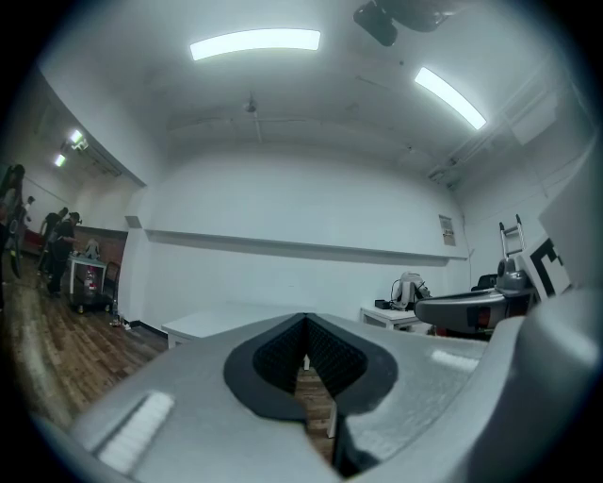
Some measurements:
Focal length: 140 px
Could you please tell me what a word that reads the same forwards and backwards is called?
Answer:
A palindrome.
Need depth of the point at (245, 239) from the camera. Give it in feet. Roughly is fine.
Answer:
5 ft
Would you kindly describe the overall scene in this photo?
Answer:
This is a wide view of an indoor room with pale walls and a wood-look floor, seen from just behind a gripper with dark, ridged jaws. White tables stand near the wall, with some equipment and a ladder over on the right. On the left, a few people are standing in the background.
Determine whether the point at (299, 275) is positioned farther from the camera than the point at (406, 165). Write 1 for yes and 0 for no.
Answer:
0
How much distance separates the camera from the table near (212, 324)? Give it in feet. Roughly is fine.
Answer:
2 ft
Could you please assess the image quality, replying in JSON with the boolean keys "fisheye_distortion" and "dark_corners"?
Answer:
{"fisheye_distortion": true, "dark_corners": true}
